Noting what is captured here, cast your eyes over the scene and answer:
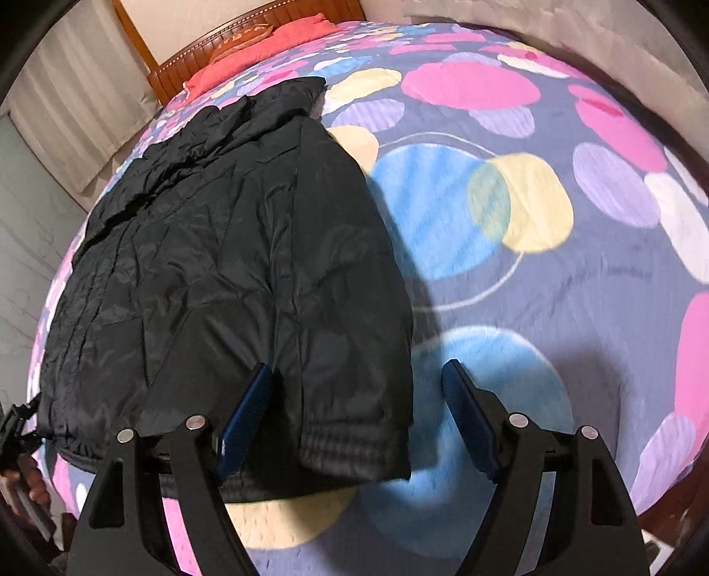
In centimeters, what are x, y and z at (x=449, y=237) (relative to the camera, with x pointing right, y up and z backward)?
(4.9, 3.3, -14.0)

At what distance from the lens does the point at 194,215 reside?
16.4 centimetres

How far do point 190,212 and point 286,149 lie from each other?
8.7cm

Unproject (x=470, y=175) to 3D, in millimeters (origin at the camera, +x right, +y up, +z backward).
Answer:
(73, 80, -155)

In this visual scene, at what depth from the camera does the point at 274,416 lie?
10.2 centimetres

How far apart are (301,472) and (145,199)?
0.347 meters

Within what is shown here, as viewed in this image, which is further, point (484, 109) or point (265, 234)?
point (484, 109)

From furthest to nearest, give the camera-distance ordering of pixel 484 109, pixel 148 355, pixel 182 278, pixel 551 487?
pixel 484 109 → pixel 182 278 → pixel 148 355 → pixel 551 487

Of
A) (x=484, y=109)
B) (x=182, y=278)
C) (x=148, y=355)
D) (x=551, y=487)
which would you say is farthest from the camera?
(x=484, y=109)

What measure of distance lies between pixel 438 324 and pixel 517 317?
39 millimetres

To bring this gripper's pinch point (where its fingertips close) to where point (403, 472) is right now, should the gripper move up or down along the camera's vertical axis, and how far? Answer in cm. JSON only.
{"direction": "down", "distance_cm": 2.5}

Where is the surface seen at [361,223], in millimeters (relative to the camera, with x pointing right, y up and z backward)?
(1, 36, -127)

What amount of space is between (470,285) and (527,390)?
0.190 ft

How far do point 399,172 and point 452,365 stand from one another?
0.134 m

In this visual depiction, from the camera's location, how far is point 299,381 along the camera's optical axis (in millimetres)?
108

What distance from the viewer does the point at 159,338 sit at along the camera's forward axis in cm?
11.7

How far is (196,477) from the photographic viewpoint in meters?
0.045

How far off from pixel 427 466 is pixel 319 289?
8.8 cm

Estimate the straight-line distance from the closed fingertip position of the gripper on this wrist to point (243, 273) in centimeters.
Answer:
7.7

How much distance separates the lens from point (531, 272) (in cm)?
11.9

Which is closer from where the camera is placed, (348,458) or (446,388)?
(348,458)

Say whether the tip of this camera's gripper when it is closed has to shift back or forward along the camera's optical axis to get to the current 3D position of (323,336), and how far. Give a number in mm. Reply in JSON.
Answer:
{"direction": "back", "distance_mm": 24}

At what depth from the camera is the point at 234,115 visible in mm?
242

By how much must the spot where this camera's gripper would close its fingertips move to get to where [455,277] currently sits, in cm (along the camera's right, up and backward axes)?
(4.7, 4.7, -0.1)

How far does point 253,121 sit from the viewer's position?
0.244 m

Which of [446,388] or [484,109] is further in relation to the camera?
[484,109]

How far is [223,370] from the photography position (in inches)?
4.46
